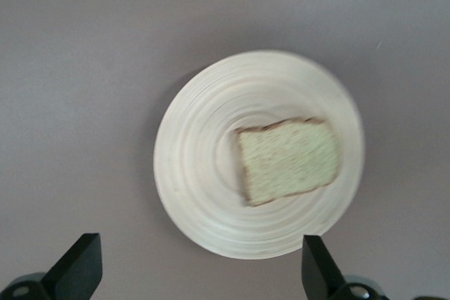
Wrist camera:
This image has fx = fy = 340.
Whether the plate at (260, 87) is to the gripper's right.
yes
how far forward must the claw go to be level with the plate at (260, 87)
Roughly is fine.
The plate at (260, 87): 33 centimeters.
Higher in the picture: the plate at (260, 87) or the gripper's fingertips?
In the picture, the plate at (260, 87) appears higher than the gripper's fingertips.
